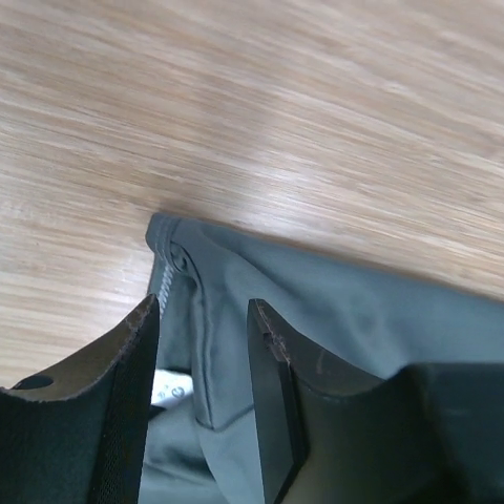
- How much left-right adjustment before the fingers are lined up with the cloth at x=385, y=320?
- right by 9.5 centimeters
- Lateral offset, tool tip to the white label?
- left by 1.8 centimeters
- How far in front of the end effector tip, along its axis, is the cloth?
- about 3.1 centimeters
